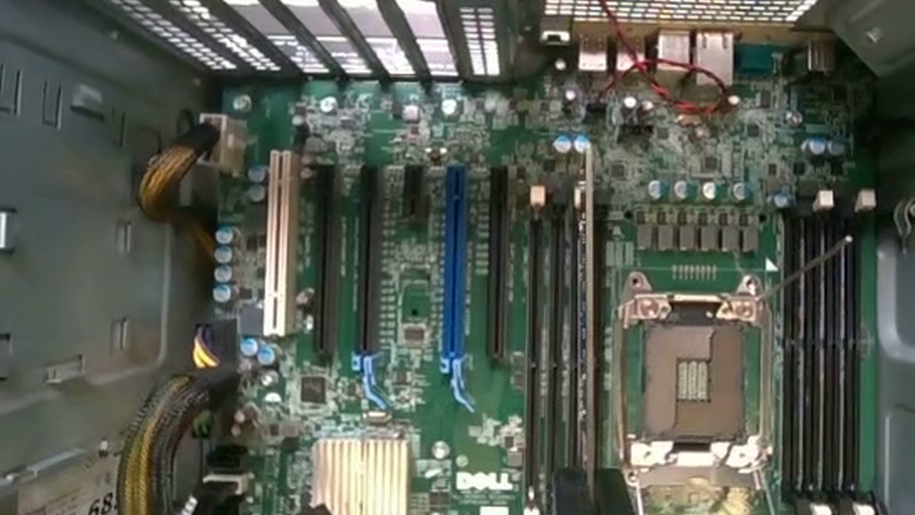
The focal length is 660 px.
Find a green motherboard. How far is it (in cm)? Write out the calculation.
Location: (415, 401)
Endpoints: (243, 350), (871, 305)
Size in pixels = sqrt((871 - 243)^2 + (350 - 305)^2) = 630 px
Physical size ≈ 30.4 cm
Distance = focal length * physical size / size in pixels = 660 * 30.4 / 630 = 31.8 cm
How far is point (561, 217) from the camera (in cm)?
32.0
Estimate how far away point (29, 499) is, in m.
0.211
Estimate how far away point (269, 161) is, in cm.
32.0
